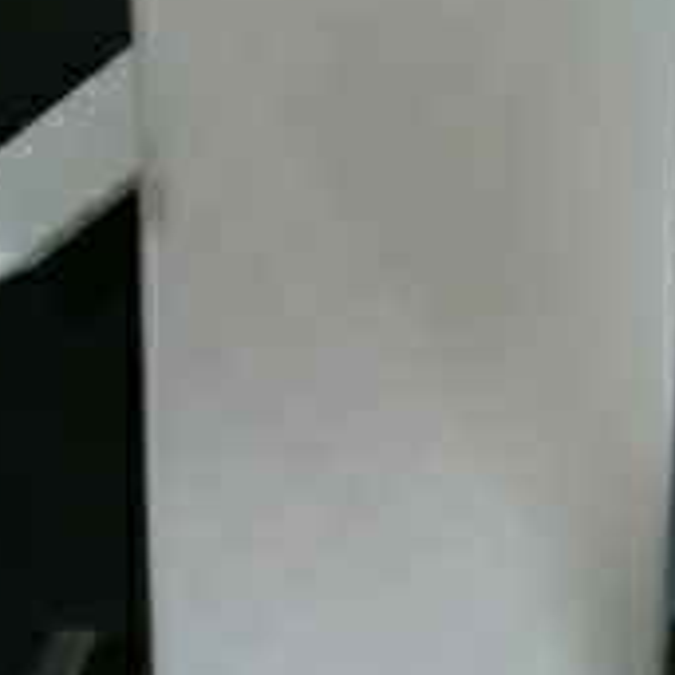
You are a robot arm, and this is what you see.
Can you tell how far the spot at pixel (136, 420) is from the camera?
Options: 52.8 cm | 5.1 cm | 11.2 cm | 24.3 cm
24.3 cm
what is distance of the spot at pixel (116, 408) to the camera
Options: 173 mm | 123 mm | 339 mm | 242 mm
242 mm
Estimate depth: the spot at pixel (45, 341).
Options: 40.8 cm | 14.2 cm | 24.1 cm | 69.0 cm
24.1 cm
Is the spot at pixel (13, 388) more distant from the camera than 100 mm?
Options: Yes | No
Yes
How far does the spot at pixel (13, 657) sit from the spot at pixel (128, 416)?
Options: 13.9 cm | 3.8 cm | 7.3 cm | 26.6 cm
7.3 cm
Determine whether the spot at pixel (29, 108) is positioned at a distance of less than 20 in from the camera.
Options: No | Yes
Yes
